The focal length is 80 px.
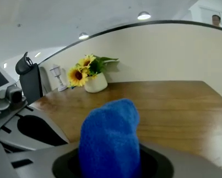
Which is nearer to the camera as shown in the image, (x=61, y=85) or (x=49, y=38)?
(x=61, y=85)

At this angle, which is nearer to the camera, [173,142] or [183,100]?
[173,142]

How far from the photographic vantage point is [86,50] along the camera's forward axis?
0.448m

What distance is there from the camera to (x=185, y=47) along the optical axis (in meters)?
0.265

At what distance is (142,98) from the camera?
0.263 meters

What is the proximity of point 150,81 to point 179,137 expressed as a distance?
298 millimetres

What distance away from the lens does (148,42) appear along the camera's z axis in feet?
1.057

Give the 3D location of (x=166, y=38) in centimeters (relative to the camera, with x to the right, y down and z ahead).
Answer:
(23.2, -21.7, 28.5)

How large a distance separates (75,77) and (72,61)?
0.757ft

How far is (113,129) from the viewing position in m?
0.067

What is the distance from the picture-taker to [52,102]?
1.337 ft

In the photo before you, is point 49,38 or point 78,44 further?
point 49,38

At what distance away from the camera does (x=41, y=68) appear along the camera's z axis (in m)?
0.689

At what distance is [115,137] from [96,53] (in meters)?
0.444

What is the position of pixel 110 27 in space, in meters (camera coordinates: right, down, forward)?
(-0.102, -3.863, 4.677)

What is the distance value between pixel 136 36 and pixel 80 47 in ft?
1.037

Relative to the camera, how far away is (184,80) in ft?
1.026
